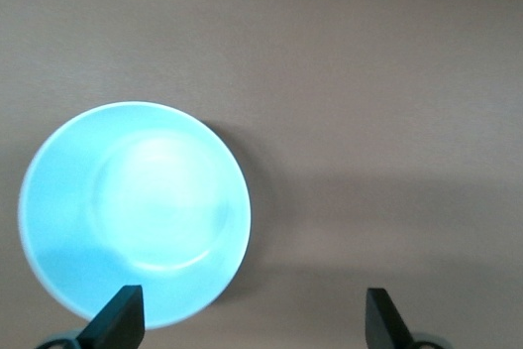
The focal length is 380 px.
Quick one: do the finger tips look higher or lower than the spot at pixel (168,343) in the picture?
higher
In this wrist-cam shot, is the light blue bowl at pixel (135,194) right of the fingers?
no
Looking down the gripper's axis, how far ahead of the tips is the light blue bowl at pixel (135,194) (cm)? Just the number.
7.7
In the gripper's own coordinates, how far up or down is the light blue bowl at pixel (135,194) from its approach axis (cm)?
2.8 up
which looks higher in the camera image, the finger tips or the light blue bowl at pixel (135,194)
the light blue bowl at pixel (135,194)
